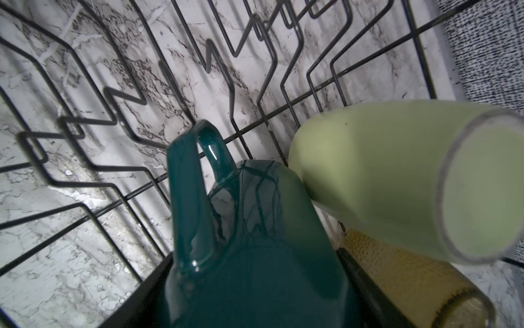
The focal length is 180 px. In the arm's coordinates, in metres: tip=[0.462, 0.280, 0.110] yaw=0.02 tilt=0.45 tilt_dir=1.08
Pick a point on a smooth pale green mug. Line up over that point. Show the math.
Smooth pale green mug: at (413, 170)
Where the gripper would land: (230, 203)
Gap right in the image ~ 0.055 m
Gap up in the image ~ 0.048 m
Image right, in the arm's axes = (cos(yaw), sin(yaw)) = (cos(0.02), sin(0.02)) = (1.000, 0.020)
Image up, in the arm's axes = (-sin(yaw), cos(yaw)) = (-0.020, 1.000)
Move = gap right * image right + gap up * image up = 0.055 * (1.000, 0.020) + 0.048 * (-0.020, 1.000) = (0.054, 0.049) m
Goal = tip + move = (0.462, 0.280) + (0.054, 0.049) = (0.516, 0.329) m
Length of the move = sqrt(0.054**2 + 0.049**2) = 0.073 m
Lined up already (within 0.02 m)? 0.073 >= 0.02, so no
